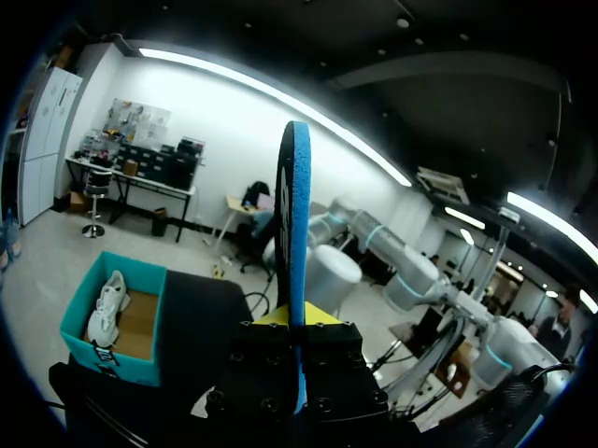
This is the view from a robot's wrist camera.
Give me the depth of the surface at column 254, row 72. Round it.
Around 1.9 m.
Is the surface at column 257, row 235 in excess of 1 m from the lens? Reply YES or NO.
YES.
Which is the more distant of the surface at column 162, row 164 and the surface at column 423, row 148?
The surface at column 423, row 148.
